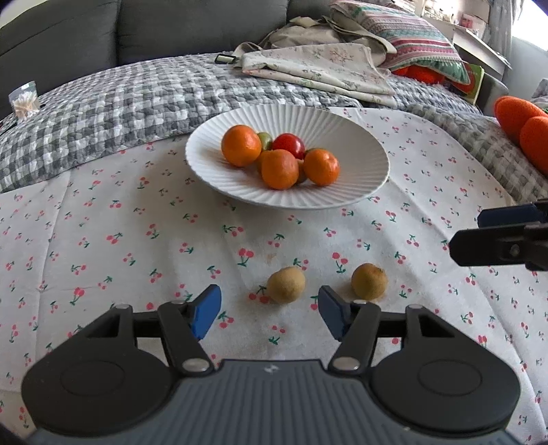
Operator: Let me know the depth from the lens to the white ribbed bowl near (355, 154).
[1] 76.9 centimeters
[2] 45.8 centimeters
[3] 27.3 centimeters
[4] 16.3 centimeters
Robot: [3]
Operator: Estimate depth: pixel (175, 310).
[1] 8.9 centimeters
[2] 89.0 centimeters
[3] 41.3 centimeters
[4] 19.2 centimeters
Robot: [1]
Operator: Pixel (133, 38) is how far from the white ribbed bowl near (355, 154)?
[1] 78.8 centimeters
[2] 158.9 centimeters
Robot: [1]
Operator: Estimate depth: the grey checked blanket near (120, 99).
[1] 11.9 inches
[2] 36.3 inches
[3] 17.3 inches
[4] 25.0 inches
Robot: [1]
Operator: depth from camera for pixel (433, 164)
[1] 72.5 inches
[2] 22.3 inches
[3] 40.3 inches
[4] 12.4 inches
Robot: [4]
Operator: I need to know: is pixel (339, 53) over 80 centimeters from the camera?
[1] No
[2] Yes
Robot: [1]
